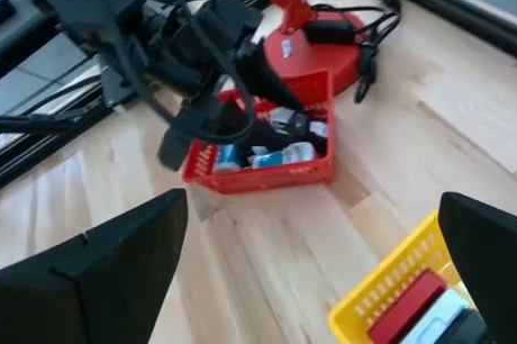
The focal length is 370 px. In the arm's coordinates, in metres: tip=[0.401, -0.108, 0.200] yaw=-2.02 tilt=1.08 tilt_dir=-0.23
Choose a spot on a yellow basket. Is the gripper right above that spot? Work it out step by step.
Yellow basket: at (419, 254)
Spot straight below the gripper: (397, 329)
Offset right in the image ≈ 0.025 m
Offset up in the image ≈ 0.045 m
Image right, in the arm's axes = (cos(yaw), sin(yaw)) = (cos(-2.02), sin(-2.02)) = (-0.434, -0.901)
Image up, in the arm's axes = (-sin(yaw), cos(yaw)) = (0.901, -0.434)
Move = offset right * image right + offset up * image up = 0.025 * (-0.434, -0.901) + 0.045 * (0.901, -0.434) = (0.030, -0.042) m
Target = tip + move = (0.401, -0.108) + (0.030, -0.042) = (0.431, -0.150) m
Length of the move = sqrt(0.030^2 + (-0.042)^2) = 0.052 m
Lined up (within 0.02 m)? 0.052 >= 0.02, so no
